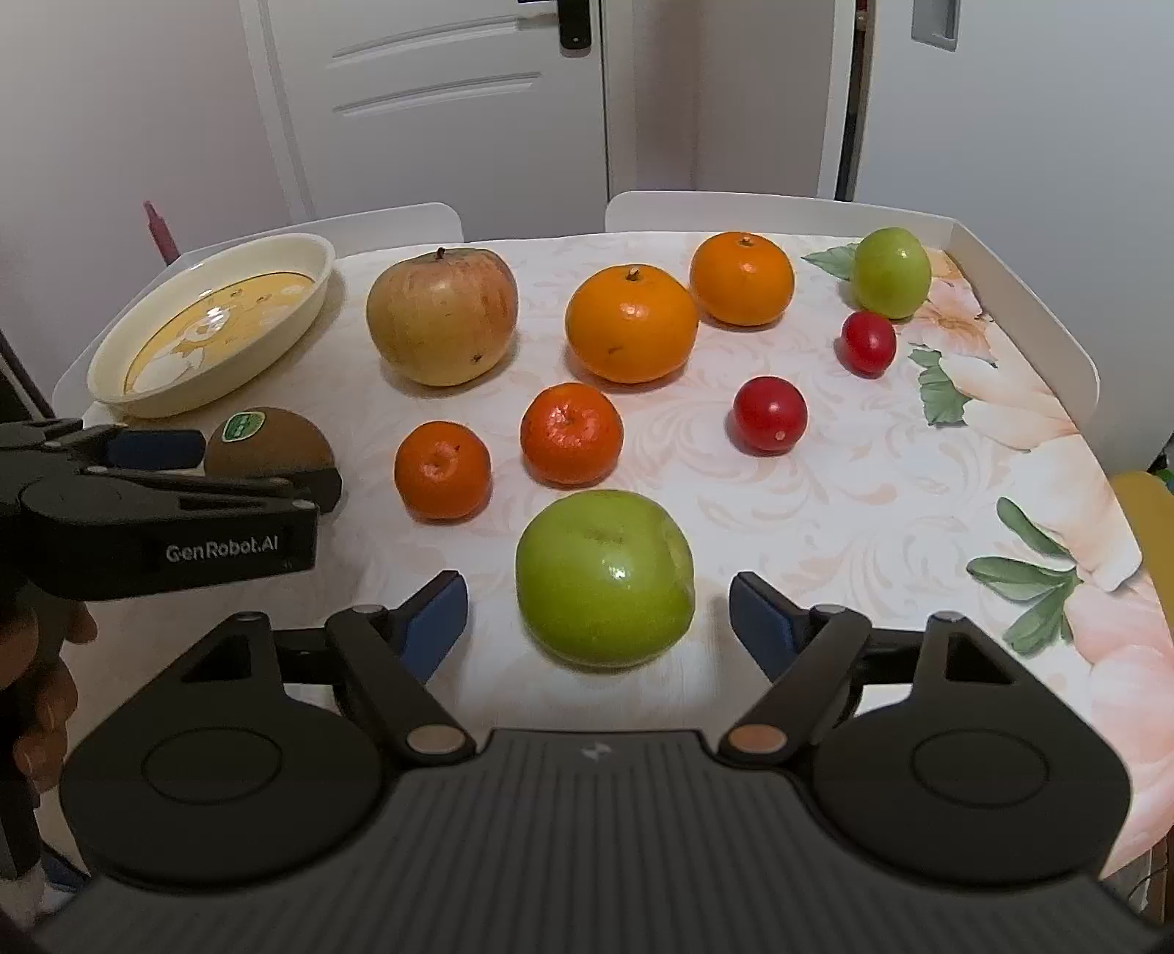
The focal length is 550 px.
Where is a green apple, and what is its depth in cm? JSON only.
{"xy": [605, 564], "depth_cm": 13.7}
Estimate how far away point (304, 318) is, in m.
0.283
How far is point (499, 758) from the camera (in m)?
0.054
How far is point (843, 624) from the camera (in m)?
0.087
